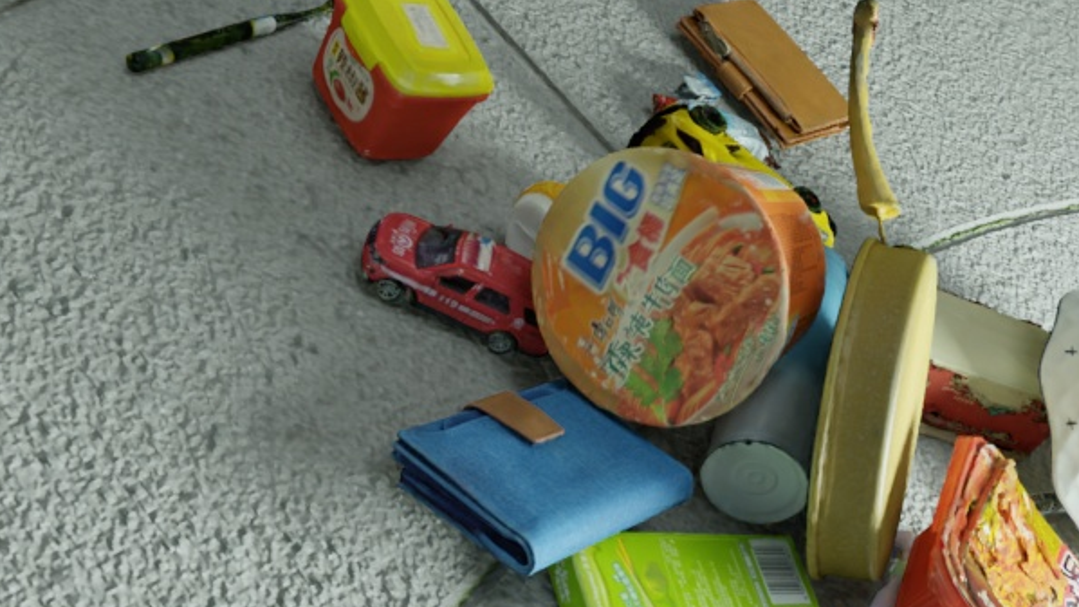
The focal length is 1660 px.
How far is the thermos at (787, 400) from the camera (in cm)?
102.8
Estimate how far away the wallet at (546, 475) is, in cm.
86.0
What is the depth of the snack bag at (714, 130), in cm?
118.8
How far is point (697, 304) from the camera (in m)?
0.873
